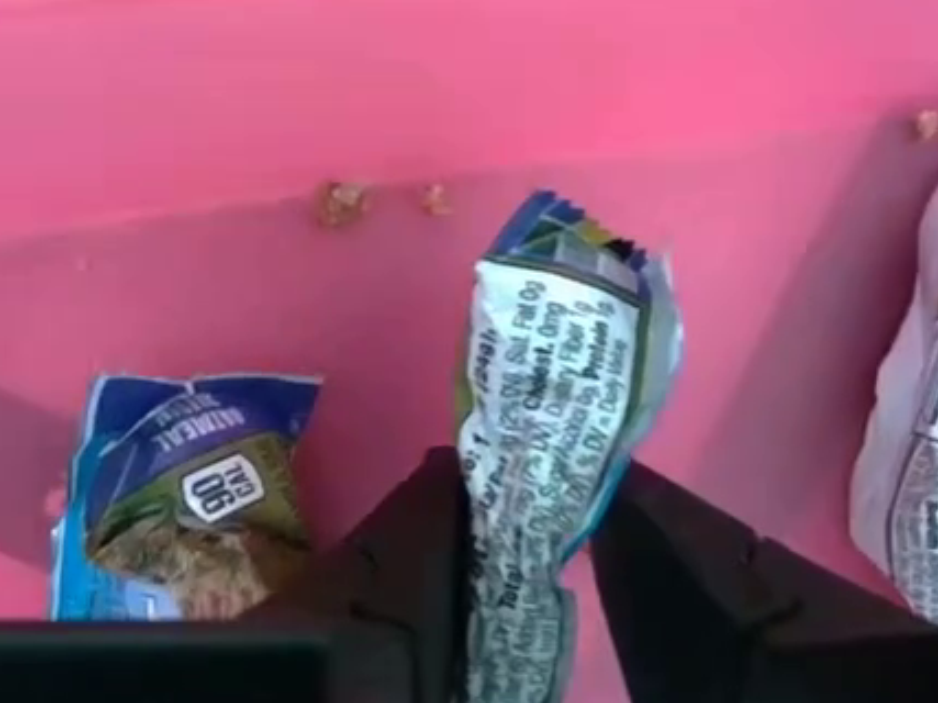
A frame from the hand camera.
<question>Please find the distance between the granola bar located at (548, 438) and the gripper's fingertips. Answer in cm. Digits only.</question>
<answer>3.1</answer>
